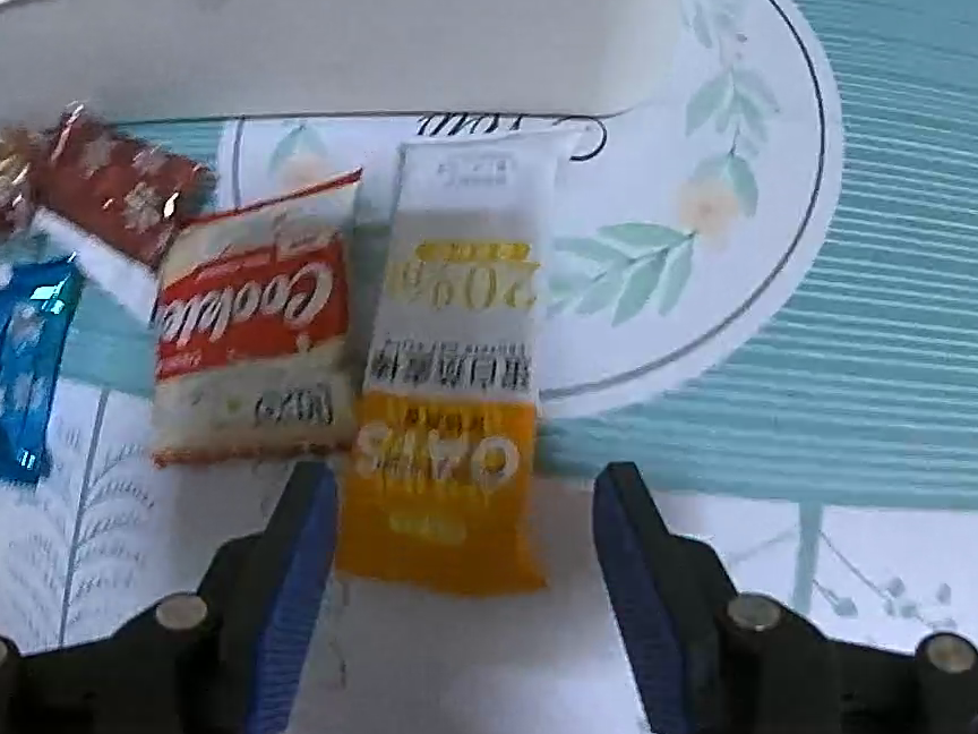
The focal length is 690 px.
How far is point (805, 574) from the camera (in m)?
0.14
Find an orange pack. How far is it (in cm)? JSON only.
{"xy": [446, 420], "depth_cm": 15.5}
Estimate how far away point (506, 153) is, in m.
0.18
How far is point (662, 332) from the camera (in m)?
0.17
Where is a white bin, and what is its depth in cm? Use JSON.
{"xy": [452, 1], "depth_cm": 15.4}
